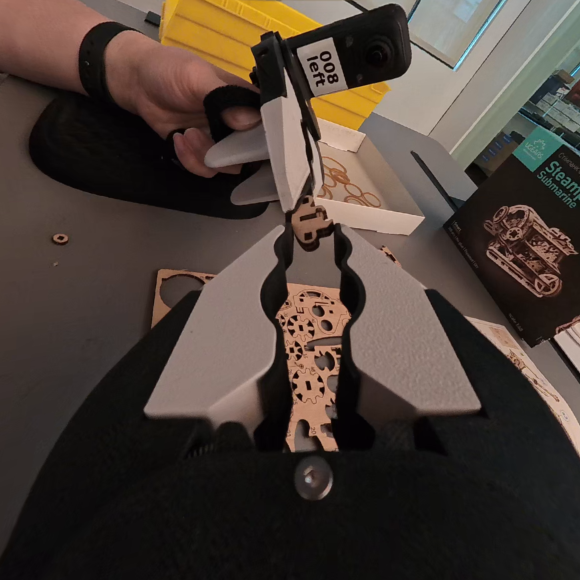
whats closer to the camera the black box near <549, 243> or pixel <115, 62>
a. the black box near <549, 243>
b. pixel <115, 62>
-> b
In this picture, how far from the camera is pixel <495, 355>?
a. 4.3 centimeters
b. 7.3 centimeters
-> b
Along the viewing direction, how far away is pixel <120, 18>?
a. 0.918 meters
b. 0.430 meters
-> b
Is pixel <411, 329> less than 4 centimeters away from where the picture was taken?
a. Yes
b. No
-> b
